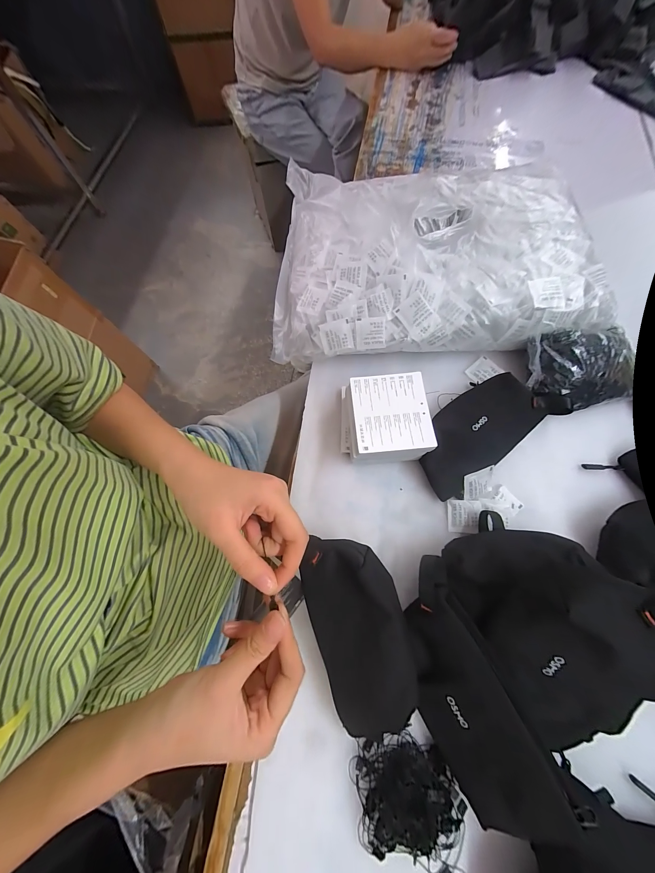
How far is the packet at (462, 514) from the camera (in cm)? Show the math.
Endpoints: (446, 509), (483, 509)
True size ≈ 4.5 cm
Size in pixels = 483 - 446 = 37 px
Focal length ≈ 290 px
Depth = focal length * true size / size in pixels = 290 * 4.5 / 37 = 35.3 cm
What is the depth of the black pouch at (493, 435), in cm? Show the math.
Endpoints: (438, 497), (564, 397)
True size ≈ 21.0 cm
Size in pixels = sqrt((564 - 438)^2 + (497 - 397)^2) = 161 px
Depth = focal length * true size / size in pixels = 290 * 21.0 / 161 = 37.8 cm
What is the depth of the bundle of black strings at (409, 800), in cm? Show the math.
Endpoints: (407, 730), (407, 855)
True size ≈ 11.7 cm
Size in pixels = 855 - 730 = 125 px
Depth = focal length * true size / size in pixels = 290 * 11.7 / 125 = 27.1 cm
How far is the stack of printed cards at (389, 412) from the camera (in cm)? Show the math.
Endpoints: (341, 417), (431, 417)
True size ≈ 11.7 cm
Size in pixels = 431 - 341 = 90 px
Depth = focal length * true size / size in pixels = 290 * 11.7 / 90 = 37.7 cm
